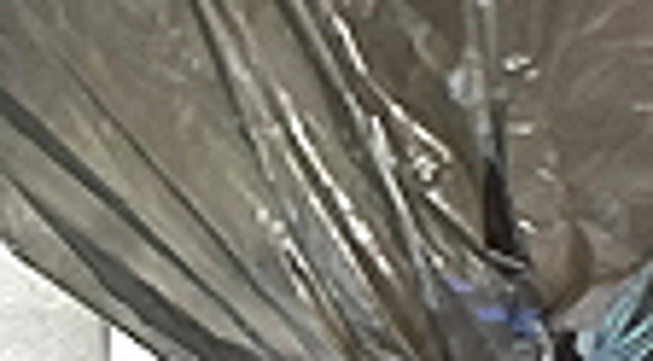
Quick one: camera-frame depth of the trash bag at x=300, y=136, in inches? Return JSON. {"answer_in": 5.2}
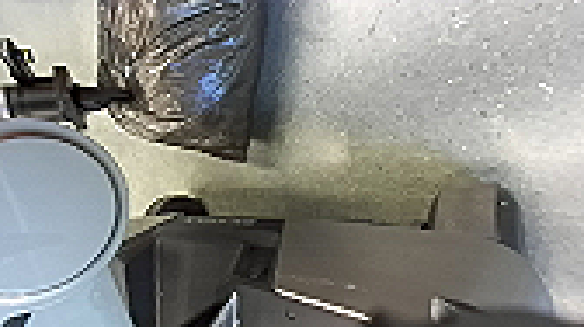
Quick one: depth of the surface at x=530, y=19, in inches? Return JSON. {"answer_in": 12.5}
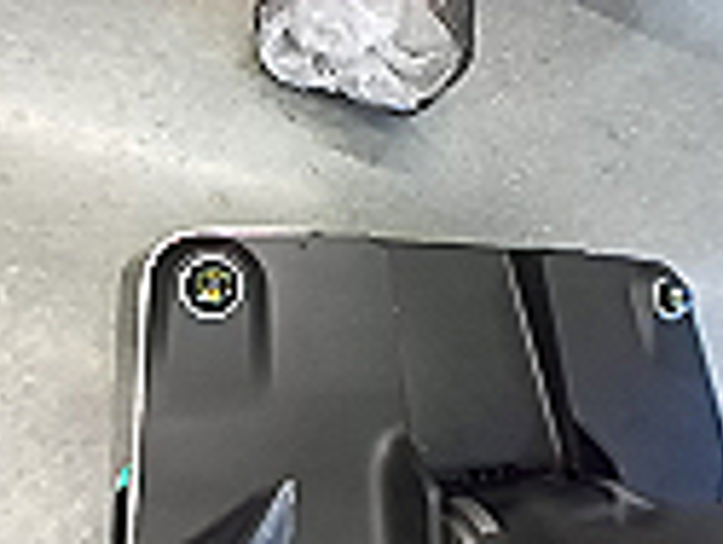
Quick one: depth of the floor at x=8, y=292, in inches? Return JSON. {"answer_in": 25.9}
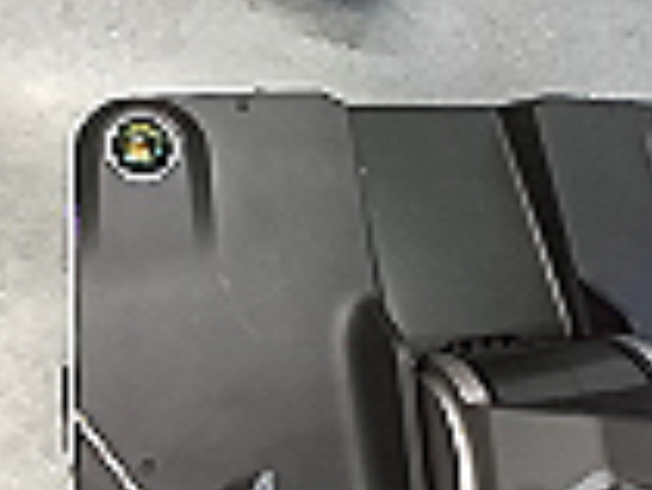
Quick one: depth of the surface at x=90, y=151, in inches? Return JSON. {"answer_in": 17.3}
